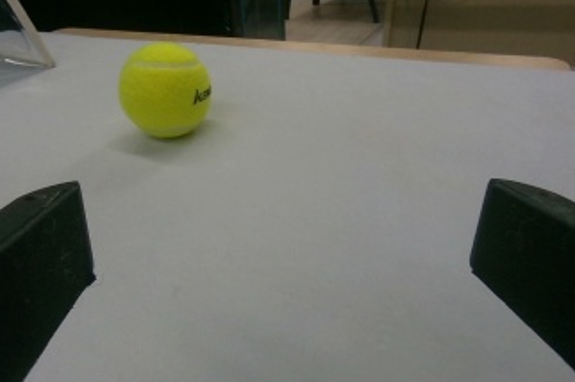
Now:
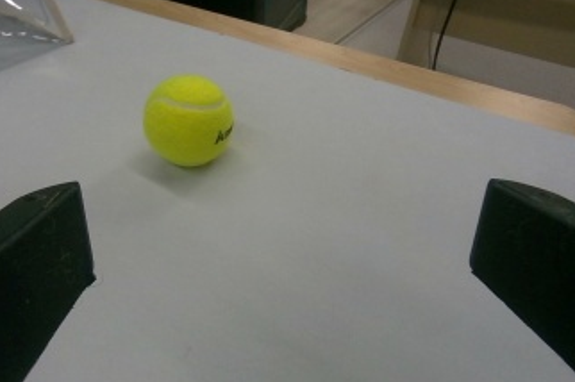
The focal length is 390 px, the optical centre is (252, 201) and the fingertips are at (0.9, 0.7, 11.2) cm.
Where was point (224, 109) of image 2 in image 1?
[199, 69]
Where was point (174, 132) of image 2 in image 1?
[149, 93]
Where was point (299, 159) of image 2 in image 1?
[284, 120]
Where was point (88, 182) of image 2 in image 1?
[72, 166]
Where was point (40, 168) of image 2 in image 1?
[26, 160]
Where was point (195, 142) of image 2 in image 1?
[172, 101]
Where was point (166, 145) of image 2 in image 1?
[143, 109]
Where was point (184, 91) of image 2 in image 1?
[156, 52]
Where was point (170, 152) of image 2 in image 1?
[148, 118]
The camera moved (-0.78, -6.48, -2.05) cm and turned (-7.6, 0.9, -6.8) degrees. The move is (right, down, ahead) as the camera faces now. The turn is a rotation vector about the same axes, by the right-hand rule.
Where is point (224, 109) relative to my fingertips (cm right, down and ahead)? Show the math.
Same point in image 1: (199, 69)
Lens distortion: small
With the camera's turn undone = (199, 69) rotated by (7.6, -0.9, 6.8) degrees = (210, 2)
Shift in y = 2 - 109 = -107 px
Pixels from centre = 2 - 201 = -199 px
Depth = (focal length · move down - pixels from centre · move ahead) / shift = (390 · (-6.48) - (-199) · (-2.05)) / (-107) = (-2527.2 - 407.95) / (-107) = -2935.15 / (-107) = 27.4 cm
Right of the camera = (x - centre x) · depth / focal length = (224 - 252) · 27.4 / 390 = -2.0 cm
Down from the camera = (y - centre y) · depth / focal length = (109 - 201) · 27.4 / 390 = -6.5 cm
From the fingertips = (right, down, depth) - fingertips = (-2.0, -6.5, 27.4) - (0.9, 0.7, 11.2) = (-2.9, -7.2, 16.2) cm
Would the fingertips close on that exact spot? no
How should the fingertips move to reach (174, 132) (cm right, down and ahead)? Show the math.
Same point in image 1: (149, 93)
Lens distortion: small
With the camera's turn undone = (149, 93) rotated by (7.6, -0.9, 6.8) degrees = (155, 22)
Shift in y = 22 - 132 = -110 px
Pixels from centre = 22 - 201 = -179 px
Depth = (focal length · move down - pixels from centre · move ahead) / shift = (390 · (-6.48) - (-179) · (-2.05)) / (-110) = (-2527.2 - 366.95) / (-110) = -2894.15 / (-110) = 26.3 cm
Right of the camera = (x - centre x) · depth / focal length = (174 - 252) · 26.3 / 390 = -5.3 cm
Down from the camera = (y - centre y) · depth / focal length = (132 - 201) · 26.3 / 390 = -4.7 cm
From the fingertips = (right, down, depth) - fingertips = (-5.3, -4.7, 26.3) - (0.9, 0.7, 11.2) = (-6.2, -5.4, 15.1) cm
Would the fingertips close on that exact spot? no
